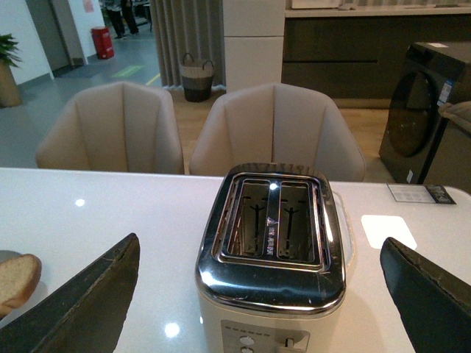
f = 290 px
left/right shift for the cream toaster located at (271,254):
Right by 2.9cm.
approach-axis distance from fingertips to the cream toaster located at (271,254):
14.8cm.
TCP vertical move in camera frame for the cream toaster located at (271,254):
Down.
